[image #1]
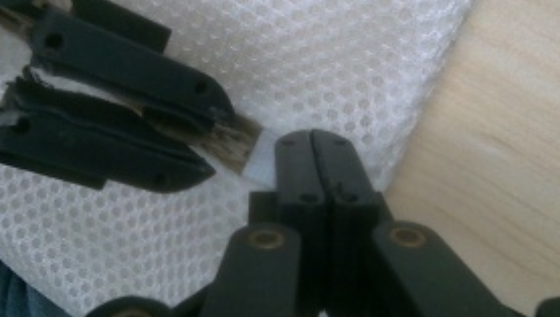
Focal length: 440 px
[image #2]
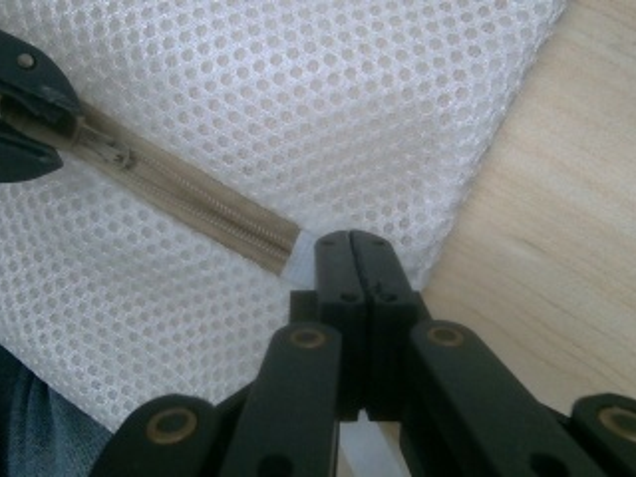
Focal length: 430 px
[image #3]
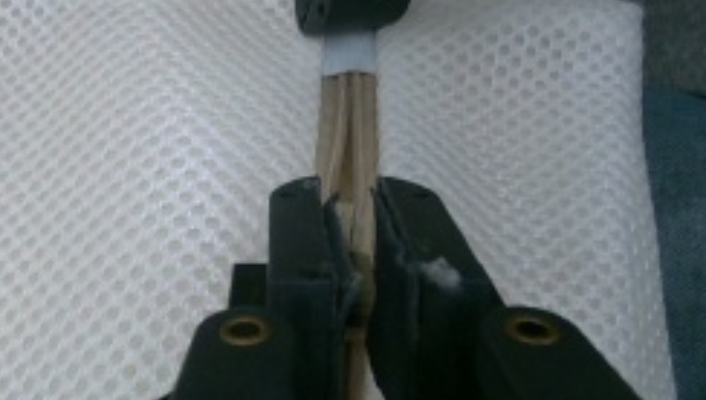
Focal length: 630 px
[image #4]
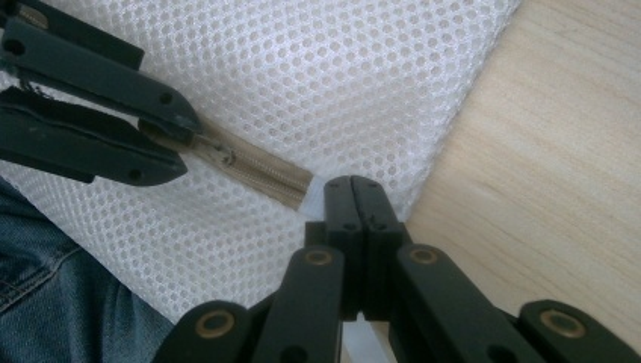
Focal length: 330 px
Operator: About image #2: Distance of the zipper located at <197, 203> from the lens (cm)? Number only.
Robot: 12.1
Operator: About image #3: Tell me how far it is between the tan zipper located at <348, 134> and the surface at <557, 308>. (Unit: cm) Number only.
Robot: 5.9
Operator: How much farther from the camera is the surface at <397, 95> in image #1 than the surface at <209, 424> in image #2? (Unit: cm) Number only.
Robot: 5.6
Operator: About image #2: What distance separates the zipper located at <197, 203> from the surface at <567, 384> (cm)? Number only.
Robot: 10.8
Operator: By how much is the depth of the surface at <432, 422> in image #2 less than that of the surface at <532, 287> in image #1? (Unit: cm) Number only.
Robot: 4.6
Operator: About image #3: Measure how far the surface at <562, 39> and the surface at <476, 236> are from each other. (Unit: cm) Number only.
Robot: 5.5
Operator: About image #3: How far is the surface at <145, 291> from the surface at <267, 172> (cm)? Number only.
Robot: 3.7
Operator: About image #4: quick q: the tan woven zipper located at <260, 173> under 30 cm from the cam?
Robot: Yes
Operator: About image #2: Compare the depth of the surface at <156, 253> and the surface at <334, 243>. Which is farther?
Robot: surface at <156, 253>
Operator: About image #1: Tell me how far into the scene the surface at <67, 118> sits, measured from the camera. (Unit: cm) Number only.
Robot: 8.5
